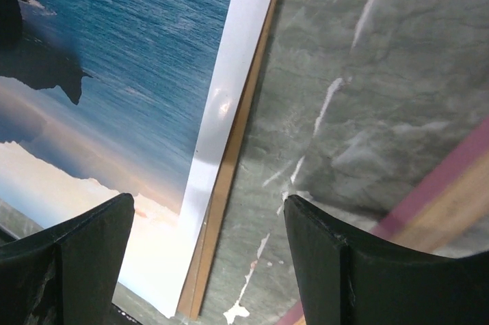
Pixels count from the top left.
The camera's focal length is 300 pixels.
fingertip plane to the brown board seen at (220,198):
2.0 centimetres.
